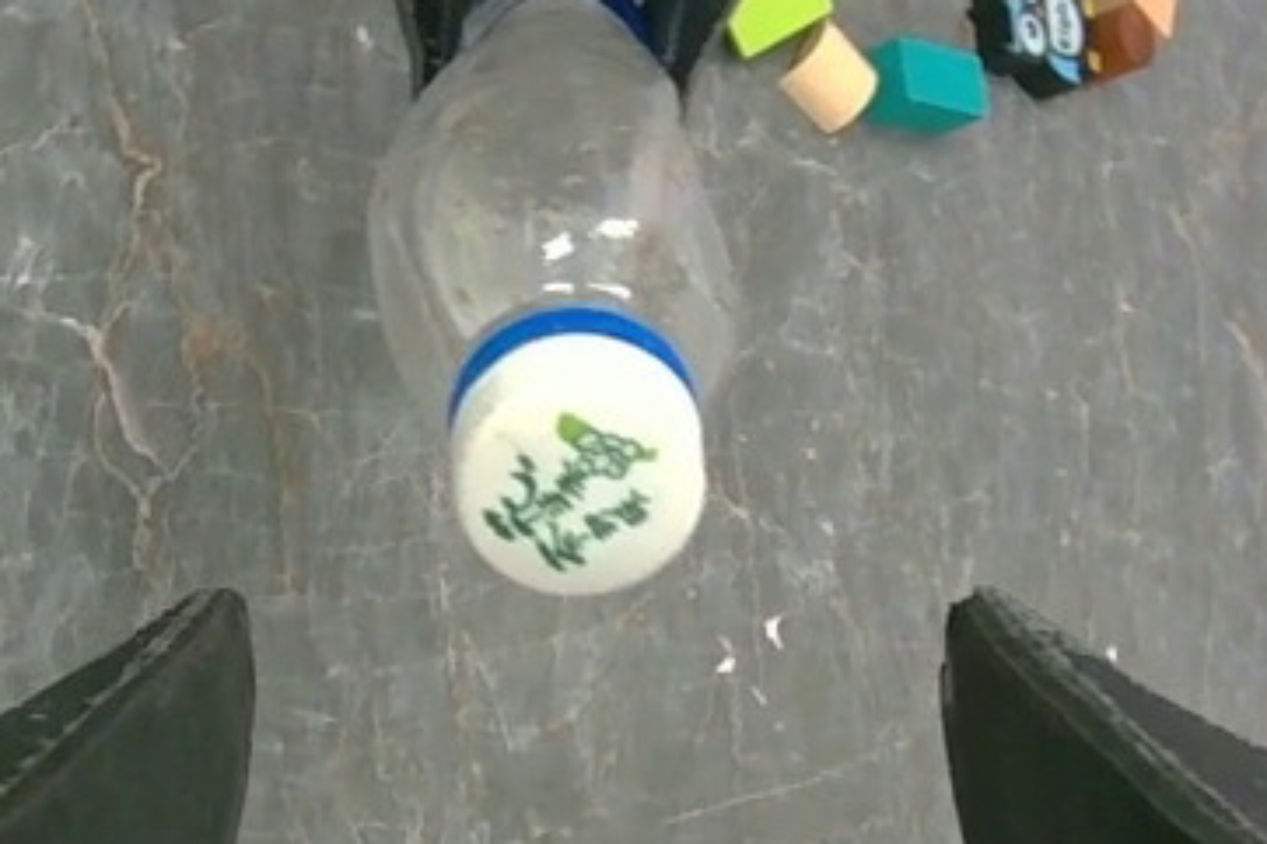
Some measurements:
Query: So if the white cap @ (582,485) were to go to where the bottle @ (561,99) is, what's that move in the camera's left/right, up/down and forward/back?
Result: Left: 0.4 centimetres, then up: 5.7 centimetres, then forward: 5.6 centimetres.
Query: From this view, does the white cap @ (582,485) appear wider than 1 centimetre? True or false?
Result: True.
